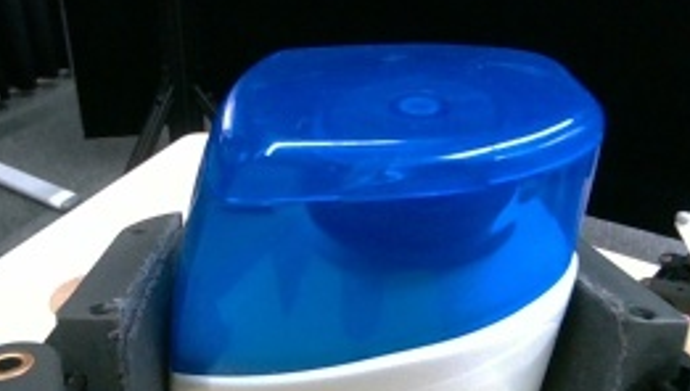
> in the picture how much farther away the spot at pixel <366, 3> is than the spot at pixel <149, 379>
Give it in inches.
38.8 inches
> Which of the spot at pixel <667, 106> and the blue cap at <392, 202> is at the front, depth-wise?
the blue cap at <392, 202>
> Which sits closer to the camera, the spot at pixel <6, 96> or the spot at pixel <453, 278>, in this frame?
the spot at pixel <453, 278>
> Does the spot at pixel <112, 130> sit beyond the 48 inches mark from the camera?
yes
